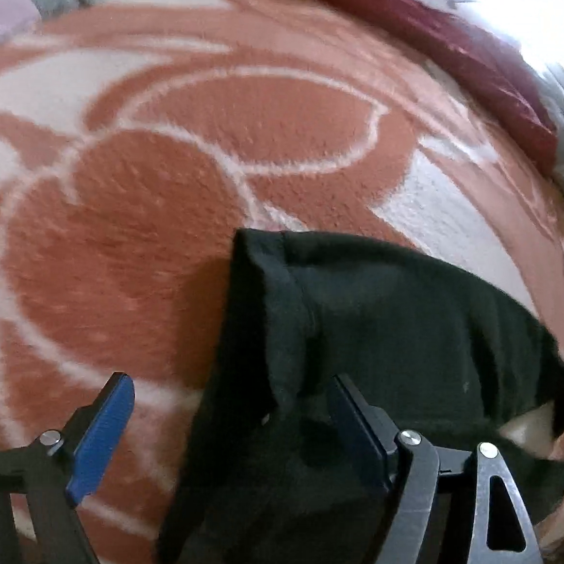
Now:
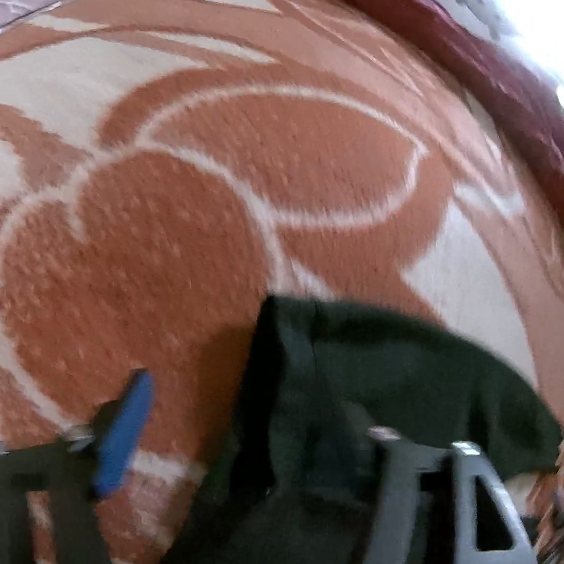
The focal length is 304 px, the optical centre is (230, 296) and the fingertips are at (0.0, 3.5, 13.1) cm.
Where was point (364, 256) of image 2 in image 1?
[332, 197]
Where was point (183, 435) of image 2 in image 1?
[176, 360]
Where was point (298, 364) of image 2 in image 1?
[277, 284]
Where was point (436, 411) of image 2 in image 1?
[432, 332]
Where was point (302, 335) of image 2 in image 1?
[276, 259]
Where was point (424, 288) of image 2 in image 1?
[398, 223]
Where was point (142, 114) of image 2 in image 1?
[121, 102]
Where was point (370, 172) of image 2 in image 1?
[331, 129]
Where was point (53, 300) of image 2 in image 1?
[53, 255]
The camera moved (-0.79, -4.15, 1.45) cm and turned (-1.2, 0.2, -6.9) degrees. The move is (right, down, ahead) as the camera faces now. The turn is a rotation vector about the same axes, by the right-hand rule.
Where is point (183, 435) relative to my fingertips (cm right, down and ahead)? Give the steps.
Match in image 1: (176, 360)
Lens distortion: too large to triangulate
Estimated depth ≈ 13.9 cm
Right of the camera ≈ -2.3 cm
Down from the camera ≈ 6.9 cm
From the fingertips = (right, down, depth) - fingertips = (-2.3, 6.9, 13.9) - (0.0, 3.5, 13.1) = (-2.3, 3.4, 0.8) cm
If I closed now, would that point be between the fingertips? no
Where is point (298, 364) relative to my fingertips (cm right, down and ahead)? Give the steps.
Match in image 1: (277, 284)
Lens distortion: small
Corrected for the turn = (277, 284) rotated by (1.2, -0.2, 6.9) degrees = (277, 283)
Shift in y = 283 - 364 = -81 px
Pixels from centre = 283 - 296 = -13 px
Depth = (focal length × move down - pixels from centre × move ahead) / shift = (304 × (-4.15) - (-13) × 1.45) / (-81) = (-1261.6 - (-18.85)) / (-81) = -1242.75 / (-81) = 15.3 cm
Right of the camera ≈ 3.5 cm
Down from the camera ≈ 3.6 cm
From the fingertips = (right, down, depth) - fingertips = (3.5, 3.6, 15.3) - (0.0, 3.5, 13.1) = (3.5, 0.1, 2.2) cm
If I closed now, would that point be between the fingertips? no
